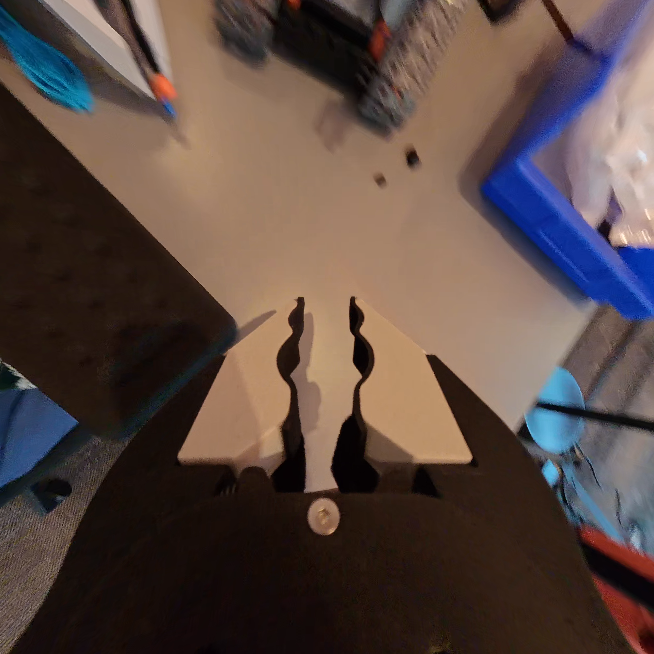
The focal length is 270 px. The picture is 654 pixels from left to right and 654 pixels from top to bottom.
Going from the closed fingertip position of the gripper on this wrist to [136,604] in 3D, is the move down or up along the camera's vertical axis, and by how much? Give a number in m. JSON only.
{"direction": "down", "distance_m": 0.055}

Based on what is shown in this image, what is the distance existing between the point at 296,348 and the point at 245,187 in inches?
6.16

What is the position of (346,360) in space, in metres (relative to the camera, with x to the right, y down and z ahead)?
(0.015, 0.027, 0.215)

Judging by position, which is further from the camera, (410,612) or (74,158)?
(74,158)

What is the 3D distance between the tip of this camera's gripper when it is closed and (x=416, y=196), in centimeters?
16.0

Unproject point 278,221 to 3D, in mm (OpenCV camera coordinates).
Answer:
(-37, -80, 208)

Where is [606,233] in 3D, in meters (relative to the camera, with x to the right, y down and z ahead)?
(0.283, -0.094, 0.277)

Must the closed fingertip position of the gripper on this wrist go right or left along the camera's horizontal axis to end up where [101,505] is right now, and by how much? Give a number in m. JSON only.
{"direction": "left", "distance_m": 0.045}

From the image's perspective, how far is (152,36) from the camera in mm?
156

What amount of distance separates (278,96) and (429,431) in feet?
0.860

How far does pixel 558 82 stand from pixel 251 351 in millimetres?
373

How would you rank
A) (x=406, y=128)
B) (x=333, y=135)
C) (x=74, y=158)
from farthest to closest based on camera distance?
(x=406, y=128) > (x=333, y=135) > (x=74, y=158)

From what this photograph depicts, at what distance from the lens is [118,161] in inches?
7.08

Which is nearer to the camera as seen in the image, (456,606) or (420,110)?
(456,606)

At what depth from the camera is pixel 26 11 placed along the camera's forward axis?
17.1 cm

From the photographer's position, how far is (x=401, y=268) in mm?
236

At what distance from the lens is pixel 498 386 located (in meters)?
0.256

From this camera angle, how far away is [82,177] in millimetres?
160

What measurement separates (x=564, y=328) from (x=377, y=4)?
1.070 feet

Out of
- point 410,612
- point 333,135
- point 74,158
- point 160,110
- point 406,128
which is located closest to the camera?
point 410,612

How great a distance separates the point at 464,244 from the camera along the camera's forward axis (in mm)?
258

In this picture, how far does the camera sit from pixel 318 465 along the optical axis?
0.203 m

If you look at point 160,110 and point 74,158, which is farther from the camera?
point 160,110

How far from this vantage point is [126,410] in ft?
0.513

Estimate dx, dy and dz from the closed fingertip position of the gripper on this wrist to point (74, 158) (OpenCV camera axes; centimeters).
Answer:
(-15.1, -8.5, 1.1)

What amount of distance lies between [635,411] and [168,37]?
2.261 metres

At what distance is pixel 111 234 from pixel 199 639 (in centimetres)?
18.9
